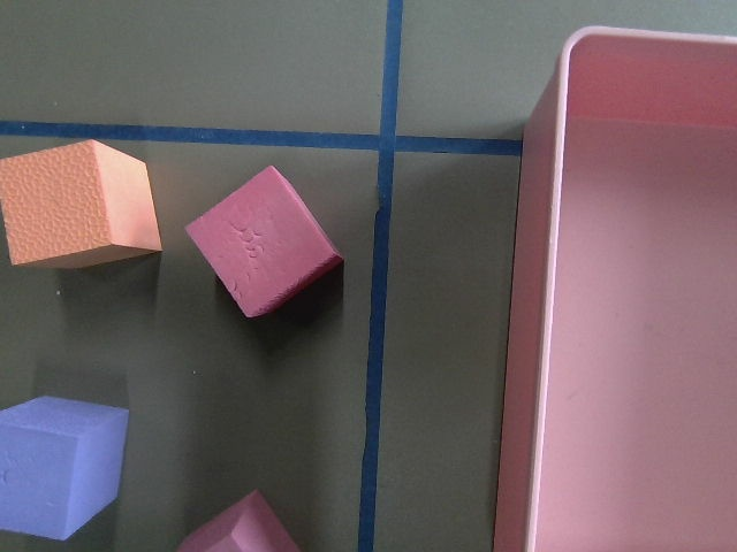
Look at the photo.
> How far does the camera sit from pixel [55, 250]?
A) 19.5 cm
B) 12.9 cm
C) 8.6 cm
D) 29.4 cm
D
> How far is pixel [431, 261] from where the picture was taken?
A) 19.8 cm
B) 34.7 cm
B
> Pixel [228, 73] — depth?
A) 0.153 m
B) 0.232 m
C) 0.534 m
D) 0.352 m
D
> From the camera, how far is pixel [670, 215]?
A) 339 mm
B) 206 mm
A
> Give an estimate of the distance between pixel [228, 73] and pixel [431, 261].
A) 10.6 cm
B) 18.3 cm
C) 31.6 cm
B
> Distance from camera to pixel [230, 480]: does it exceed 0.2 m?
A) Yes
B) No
A
